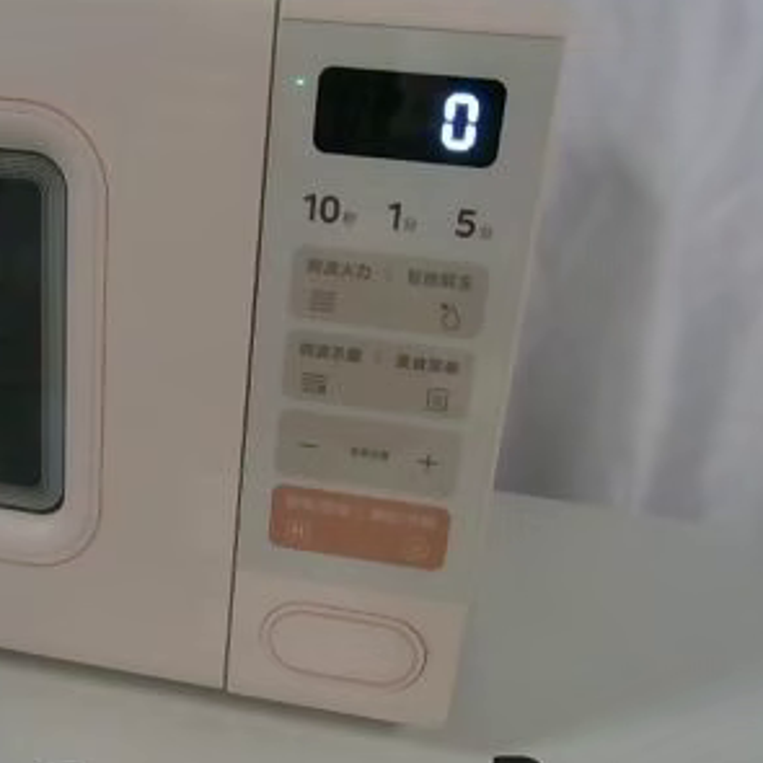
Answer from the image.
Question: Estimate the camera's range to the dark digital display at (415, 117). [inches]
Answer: 11.4 in

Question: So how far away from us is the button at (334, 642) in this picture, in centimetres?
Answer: 35.7 cm

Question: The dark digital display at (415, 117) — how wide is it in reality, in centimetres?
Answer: 2.3 cm

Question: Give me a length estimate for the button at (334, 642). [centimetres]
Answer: 5.7 cm

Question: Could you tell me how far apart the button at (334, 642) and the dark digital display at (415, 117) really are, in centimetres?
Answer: 17.6 cm

